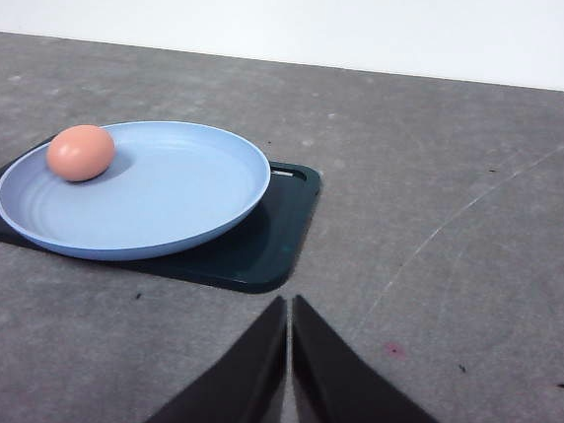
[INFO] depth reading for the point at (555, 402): 23.4 cm.
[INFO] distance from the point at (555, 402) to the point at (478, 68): 55.7 cm.
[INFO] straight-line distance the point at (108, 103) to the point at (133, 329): 36.8 cm.
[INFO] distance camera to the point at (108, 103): 54.5 cm.
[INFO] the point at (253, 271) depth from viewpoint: 29.8 cm.
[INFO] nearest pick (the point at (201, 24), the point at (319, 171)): The point at (319, 171).
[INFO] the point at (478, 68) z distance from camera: 66.7 cm.
